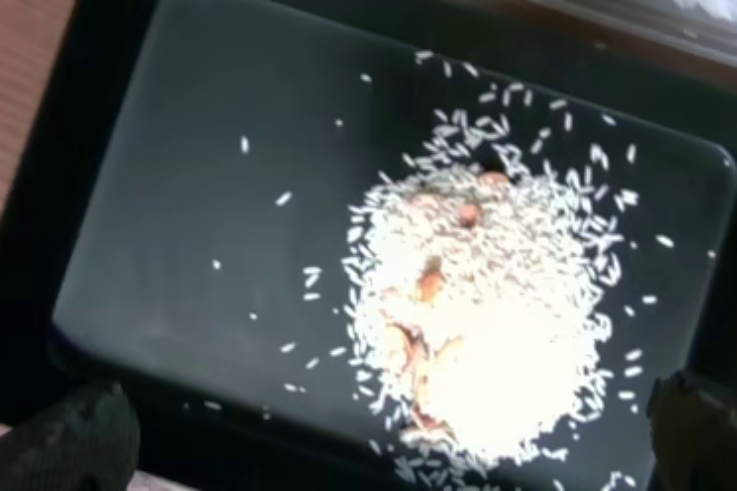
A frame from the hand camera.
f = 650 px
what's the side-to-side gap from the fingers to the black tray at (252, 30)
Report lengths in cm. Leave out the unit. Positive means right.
-5.4

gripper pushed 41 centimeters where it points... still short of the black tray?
No

